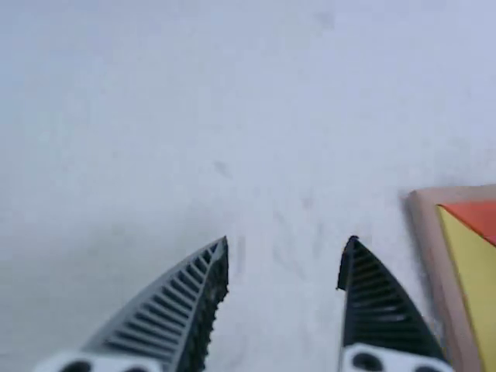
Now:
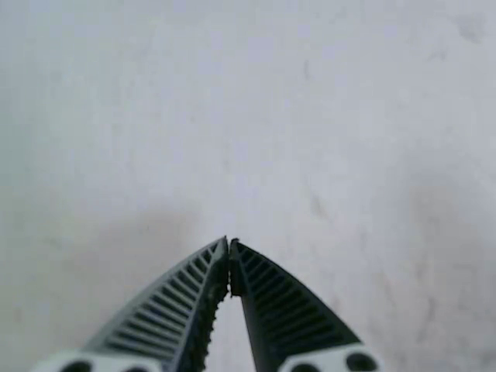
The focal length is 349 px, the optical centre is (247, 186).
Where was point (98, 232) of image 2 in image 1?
[38, 215]
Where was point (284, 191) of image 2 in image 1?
[190, 162]
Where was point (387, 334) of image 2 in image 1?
[283, 258]
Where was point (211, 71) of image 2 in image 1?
[122, 79]
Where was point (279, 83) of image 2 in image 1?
[178, 81]
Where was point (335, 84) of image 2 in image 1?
[224, 76]
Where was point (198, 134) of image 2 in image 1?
[114, 128]
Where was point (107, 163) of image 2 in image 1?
[40, 160]
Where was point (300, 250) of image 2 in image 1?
[207, 205]
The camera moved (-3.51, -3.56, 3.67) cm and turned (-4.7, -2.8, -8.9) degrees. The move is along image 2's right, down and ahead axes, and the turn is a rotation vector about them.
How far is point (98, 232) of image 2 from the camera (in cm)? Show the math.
In image 1: (38, 215)
Lens distortion: small
Corrected for the turn = (38, 215) rotated by (4.7, 2.8, 8.9) degrees = (61, 156)
Shift in y = 156 − 232 = -76 px
Pixels from centre = 156 − 186 = -30 px
Depth = (focal length × move down − pixels from centre × move ahead) / shift = (349 × (-3.56) − (-30) × 3.67) / (-76) = (-1242.44 − (-110.1)) / (-76) = -1132.34 / (-76) = 14.9 cm
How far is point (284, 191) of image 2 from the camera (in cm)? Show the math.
In image 1: (190, 162)
Lens distortion: small
Corrected for the turn = (190, 162) rotated by (4.7, 2.8, 8.9) degrees = (213, 126)
Shift in x = 213 − 284 = -71 px
Pixels from centre = 213 − 247 = -34 px
Depth = (focal length × move right − pixels from centre × move ahead) / shift = (349 × (-3.51) − (-34) × 3.67) / (-71) = (-1224.99 − (-124.78)) / (-71) = -1100.21 / (-71) = 15.5 cm
